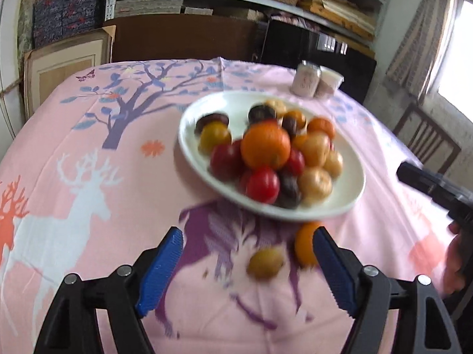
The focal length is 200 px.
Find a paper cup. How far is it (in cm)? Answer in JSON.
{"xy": [330, 81], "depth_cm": 46.5}
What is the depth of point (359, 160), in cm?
27.0
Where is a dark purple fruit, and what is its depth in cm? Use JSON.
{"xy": [262, 112], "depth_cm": 29.2}
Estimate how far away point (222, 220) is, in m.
0.20
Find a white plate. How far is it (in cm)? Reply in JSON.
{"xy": [236, 103], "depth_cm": 32.5}
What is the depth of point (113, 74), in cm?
38.4
